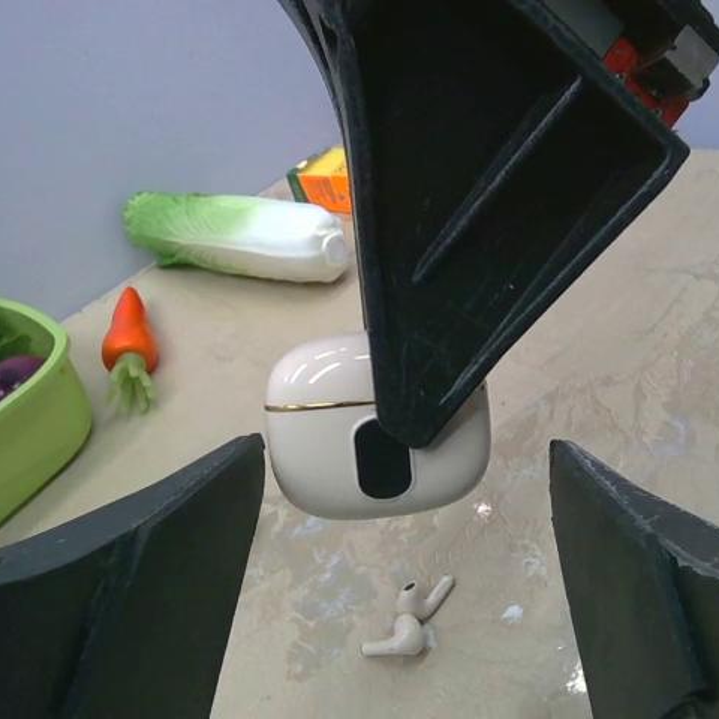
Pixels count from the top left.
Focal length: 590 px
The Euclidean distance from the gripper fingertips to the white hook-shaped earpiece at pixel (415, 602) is 16.0 centimeters.
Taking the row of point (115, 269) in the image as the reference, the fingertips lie below it.
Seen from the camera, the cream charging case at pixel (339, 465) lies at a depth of 13.1 centimeters.
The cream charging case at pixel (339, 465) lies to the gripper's left.
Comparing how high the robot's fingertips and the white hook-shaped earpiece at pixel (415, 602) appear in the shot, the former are higher.
